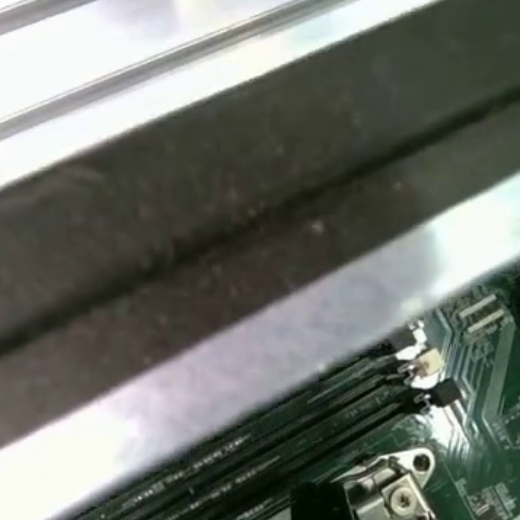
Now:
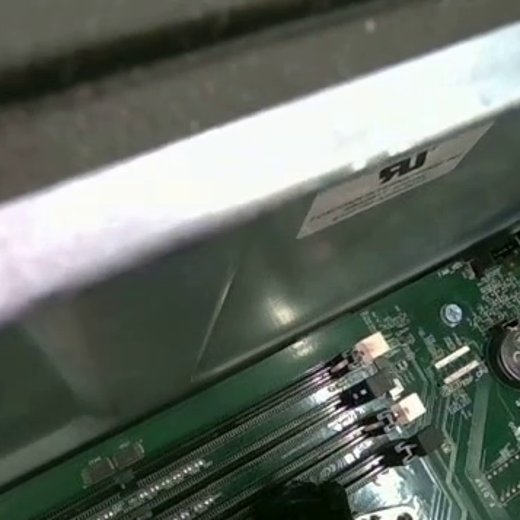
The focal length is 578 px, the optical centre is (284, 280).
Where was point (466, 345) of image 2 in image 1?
[493, 294]
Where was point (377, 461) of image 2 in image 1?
[397, 407]
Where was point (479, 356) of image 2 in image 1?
[505, 304]
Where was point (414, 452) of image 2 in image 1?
[432, 402]
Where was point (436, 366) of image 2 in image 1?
[460, 315]
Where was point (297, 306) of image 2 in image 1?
hidden
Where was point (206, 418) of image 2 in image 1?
hidden
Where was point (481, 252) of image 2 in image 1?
hidden
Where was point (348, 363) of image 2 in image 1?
hidden
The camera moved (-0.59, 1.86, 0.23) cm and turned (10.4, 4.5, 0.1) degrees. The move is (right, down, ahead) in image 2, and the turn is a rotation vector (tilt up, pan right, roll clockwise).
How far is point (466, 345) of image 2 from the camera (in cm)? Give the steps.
Same point in image 1: (493, 294)
Lens distortion: small
With the camera's turn undone = (493, 294) rotated by (-10.4, -4.5, -0.1) degrees = (447, 399)
Disparity in y = 399 − 345 = 54 px
Pixels from centre = 399 − 280 = 119 px
Depth = (focal length × move down − pixels from centre × move ahead) ÷ disparity = (578 × 1.86 − 119 × 0.23) ÷ 54 = (1075.08 − 27.37) ÷ 54 = 1047.71 ÷ 54 = 19.4 cm
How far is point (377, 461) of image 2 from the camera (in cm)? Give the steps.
Same point in image 1: (397, 407)
Lens distortion: small
With the camera's turn undone = (397, 407) rotated by (-10.4, -4.5, -0.1) degrees = (356, 520)
Disparity in y = 520 − 461 = 59 px
Pixels from centre = 520 − 280 = 240 px
Depth = (focal length × move down − pixels from centre × move ahead) ÷ disparity = (578 × 1.86 − 240 × 0.23) ÷ 59 = (1075.08 − 55.2) ÷ 59 = 1019.88 ÷ 59 = 17.3 cm
